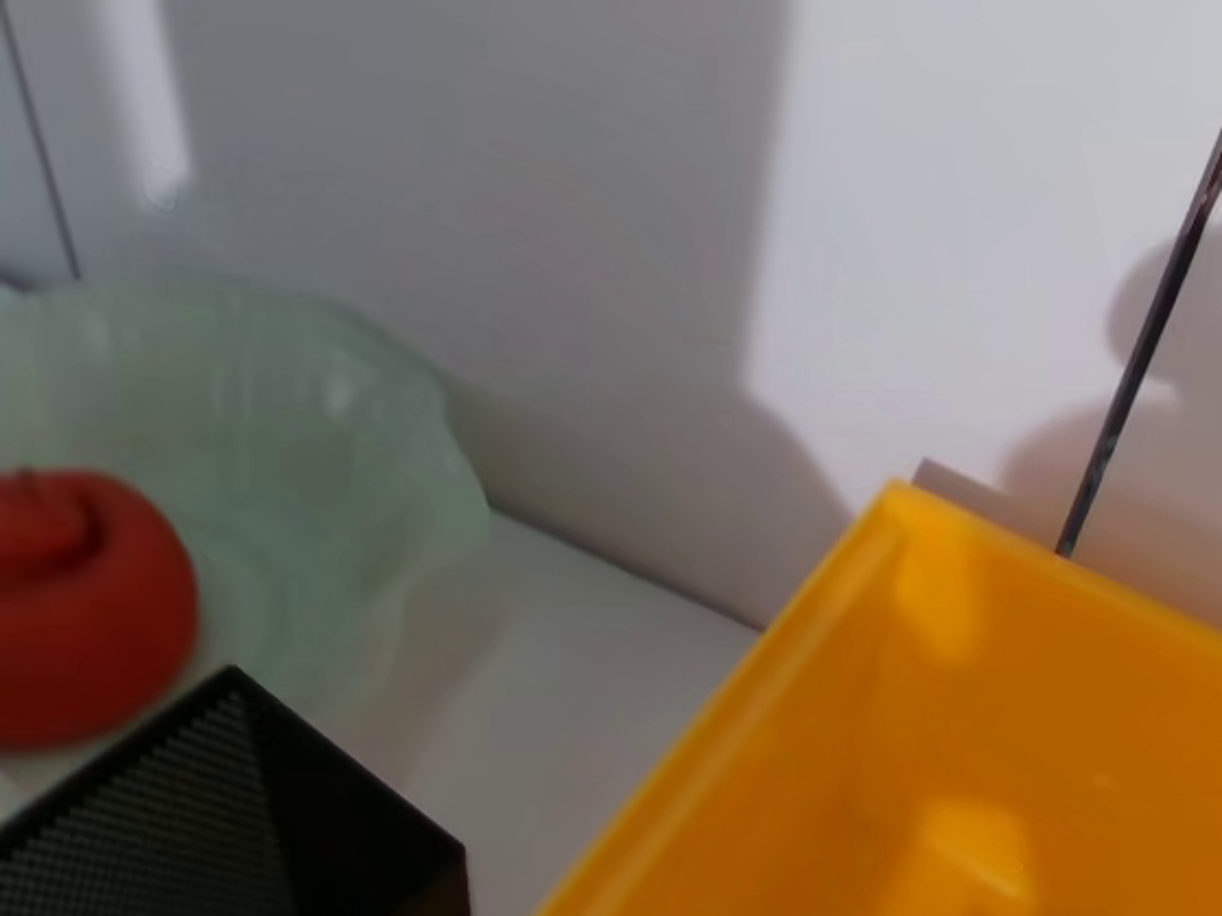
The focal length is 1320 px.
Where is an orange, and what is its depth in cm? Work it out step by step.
Position in the image: (79, 591)
Edges: (99, 475), (99, 733)
Span in pixels = 733 − 475 = 258 px
Physical span ≈ 7.6 cm
Distance = focal length × physical span ÷ span in pixels = 1320 × 7.6 ÷ 258 = 38.9 cm
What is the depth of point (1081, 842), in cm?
36.6
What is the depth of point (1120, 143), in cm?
30.1
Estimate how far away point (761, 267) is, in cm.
37.1
